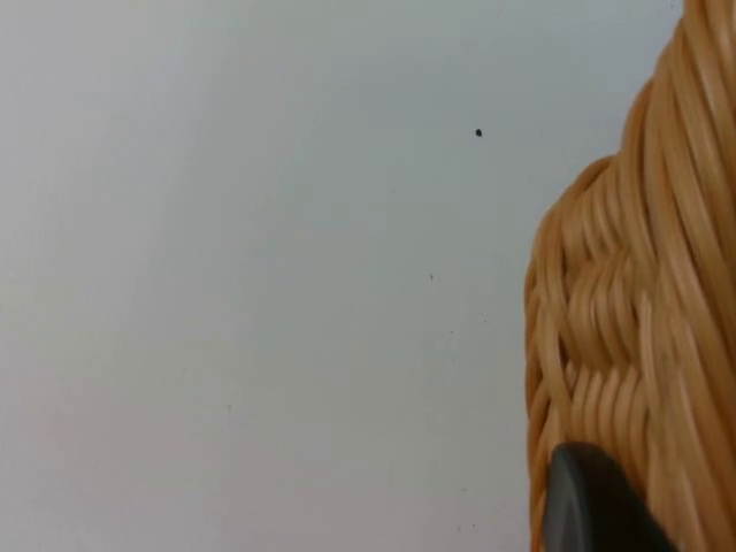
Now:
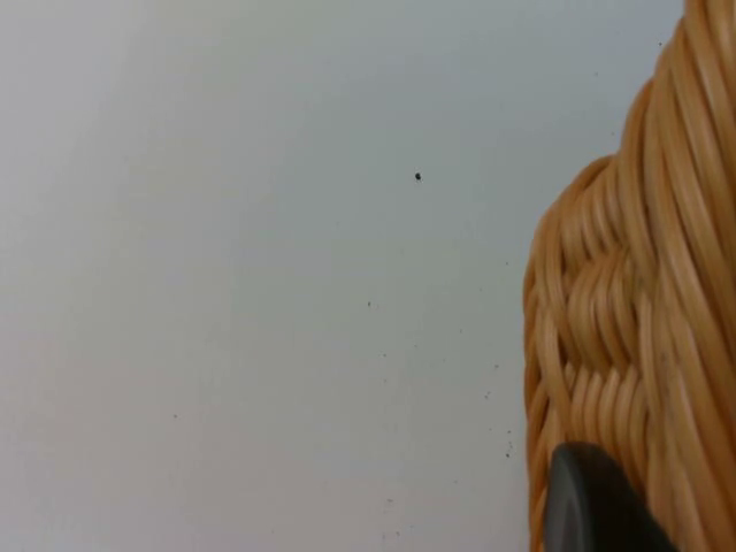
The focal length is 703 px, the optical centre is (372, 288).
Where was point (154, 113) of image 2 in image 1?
[190, 77]
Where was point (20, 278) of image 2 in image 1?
[59, 266]
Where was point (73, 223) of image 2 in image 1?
[111, 203]
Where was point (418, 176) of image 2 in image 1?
[479, 130]
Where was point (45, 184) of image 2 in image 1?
[79, 162]
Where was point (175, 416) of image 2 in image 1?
[233, 406]
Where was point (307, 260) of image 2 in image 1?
[364, 230]
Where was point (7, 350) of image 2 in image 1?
[50, 343]
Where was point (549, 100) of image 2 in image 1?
[621, 36]
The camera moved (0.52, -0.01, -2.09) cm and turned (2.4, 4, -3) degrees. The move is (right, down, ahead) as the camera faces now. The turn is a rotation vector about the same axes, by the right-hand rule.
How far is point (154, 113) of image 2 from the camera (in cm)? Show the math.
In image 1: (190, 77)
Lens distortion: small
With the camera's turn undone = (190, 77) rotated by (-2.4, -4, 3) degrees = (150, 94)
Shift in y = 94 - 113 = -19 px
Pixels from centre = 94 - 288 = -194 px
Depth = (focal length * move down - pixels from centre * move ahead) / shift = (703 * (-0.01) - (-194) * (-2.09)) / (-19) = (-7.03 - 405.46) / (-19) = -412.49 / (-19) = 21.7 cm
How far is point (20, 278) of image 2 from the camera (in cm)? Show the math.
In image 1: (59, 266)
Lens distortion: small
With the camera's turn undone = (59, 266) rotated by (-2.4, -4, 3) degrees = (-1, 277)
Shift in x = -1 - 20 = -21 px
Pixels from centre = -1 - 372 = -373 px
Depth = (focal length * move right - pixels from centre * move ahead) / shift = (703 * 0.52 - (-373) * (-2.09)) / (-21) = (365.56 - 779.57) / (-21) = -414.01 / (-21) = 19.7 cm
